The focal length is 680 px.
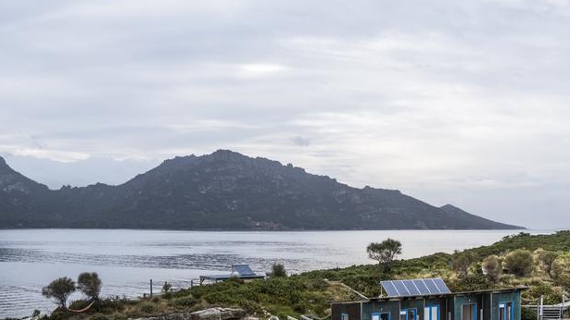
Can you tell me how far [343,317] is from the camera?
46.8m

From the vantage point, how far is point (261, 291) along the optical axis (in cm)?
6229

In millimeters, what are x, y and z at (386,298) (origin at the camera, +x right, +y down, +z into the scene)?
(6855, 9314, 44716)

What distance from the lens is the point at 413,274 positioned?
75331mm

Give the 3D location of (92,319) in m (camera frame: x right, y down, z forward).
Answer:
(-14.56, 12.38, 54.67)

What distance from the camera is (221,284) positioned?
66070 millimetres

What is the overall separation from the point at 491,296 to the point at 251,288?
23.0m

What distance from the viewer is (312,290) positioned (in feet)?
216

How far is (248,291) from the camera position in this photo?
2423 inches

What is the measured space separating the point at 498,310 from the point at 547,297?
1309 cm

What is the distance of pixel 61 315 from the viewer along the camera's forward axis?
57.5 meters

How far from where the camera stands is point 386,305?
45.5 metres

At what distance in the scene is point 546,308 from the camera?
55.6m

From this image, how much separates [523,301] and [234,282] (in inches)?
1089

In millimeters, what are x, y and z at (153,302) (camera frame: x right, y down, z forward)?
(-10766, 12060, 58732)
